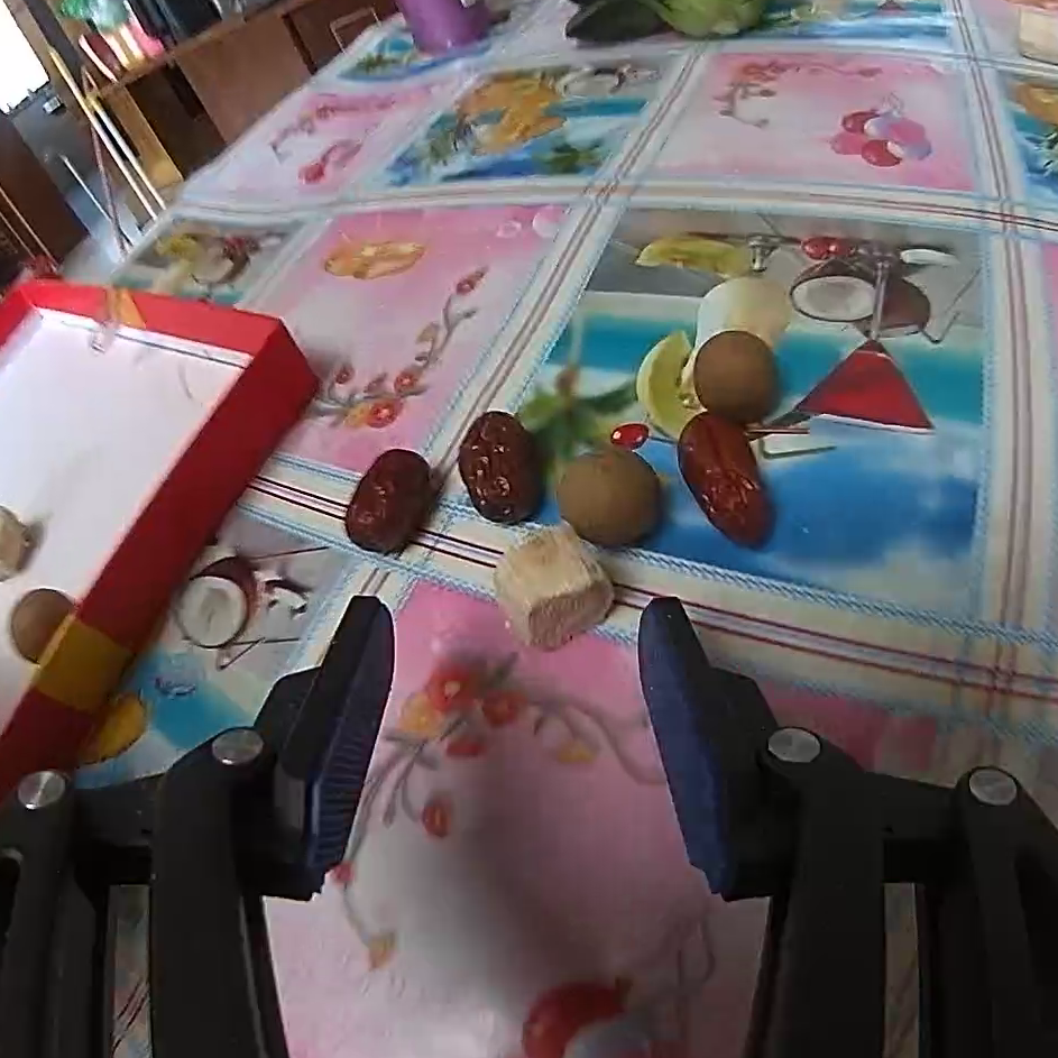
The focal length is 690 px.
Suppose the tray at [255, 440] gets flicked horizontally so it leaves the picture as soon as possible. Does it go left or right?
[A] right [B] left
[B]
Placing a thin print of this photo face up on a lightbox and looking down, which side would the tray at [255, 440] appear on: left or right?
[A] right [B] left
[B]
